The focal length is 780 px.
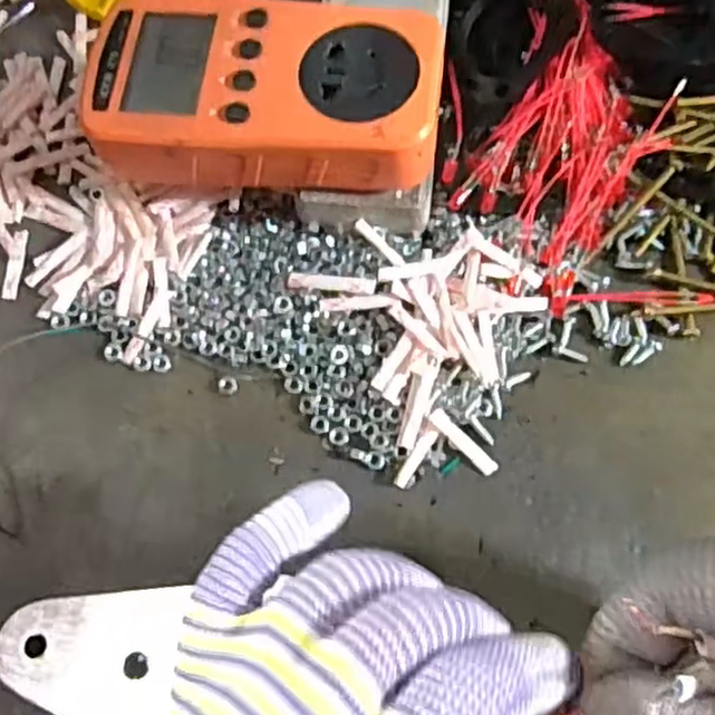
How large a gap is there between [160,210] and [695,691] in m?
0.248

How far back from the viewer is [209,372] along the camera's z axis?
1.008ft

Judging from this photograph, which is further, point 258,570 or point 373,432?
point 373,432

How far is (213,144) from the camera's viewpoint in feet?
0.880

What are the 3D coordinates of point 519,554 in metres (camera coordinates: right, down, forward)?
(0.058, 0.071, 0.289)

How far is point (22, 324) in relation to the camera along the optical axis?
30.9cm

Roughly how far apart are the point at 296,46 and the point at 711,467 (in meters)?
0.219

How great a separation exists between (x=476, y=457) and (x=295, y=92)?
14.9 cm

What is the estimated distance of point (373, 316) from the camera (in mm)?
306

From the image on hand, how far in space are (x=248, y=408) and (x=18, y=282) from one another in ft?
0.359

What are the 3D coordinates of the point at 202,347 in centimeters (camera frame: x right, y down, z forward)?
(-6.2, -0.5, 30.8)

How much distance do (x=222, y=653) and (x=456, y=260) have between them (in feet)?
0.570

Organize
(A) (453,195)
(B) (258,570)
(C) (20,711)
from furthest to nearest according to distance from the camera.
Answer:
(A) (453,195)
(C) (20,711)
(B) (258,570)

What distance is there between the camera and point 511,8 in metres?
0.329

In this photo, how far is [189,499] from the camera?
294mm

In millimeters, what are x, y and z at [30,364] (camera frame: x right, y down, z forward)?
(-129, 2, 303)

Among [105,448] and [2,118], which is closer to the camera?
[105,448]

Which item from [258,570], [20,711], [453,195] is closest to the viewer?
[258,570]

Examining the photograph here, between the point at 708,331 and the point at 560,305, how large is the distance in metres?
0.061

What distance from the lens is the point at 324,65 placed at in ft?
0.894

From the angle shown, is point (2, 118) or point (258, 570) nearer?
point (258, 570)

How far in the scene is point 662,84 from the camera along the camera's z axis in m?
0.326

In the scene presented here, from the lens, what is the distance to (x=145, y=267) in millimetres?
310
